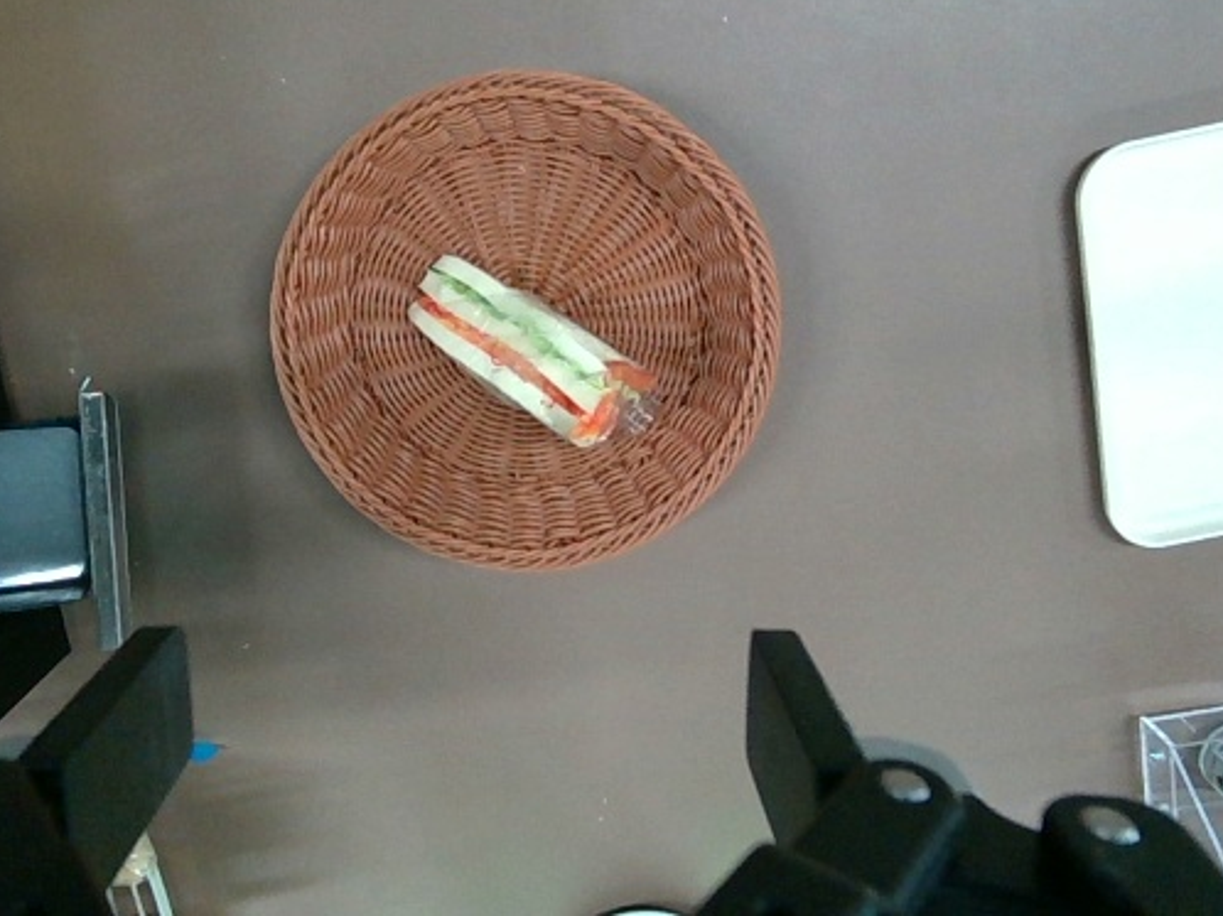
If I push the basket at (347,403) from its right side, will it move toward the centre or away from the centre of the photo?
Away from the centre.

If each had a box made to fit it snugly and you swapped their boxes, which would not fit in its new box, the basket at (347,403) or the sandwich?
The basket.

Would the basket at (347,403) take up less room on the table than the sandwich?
No.

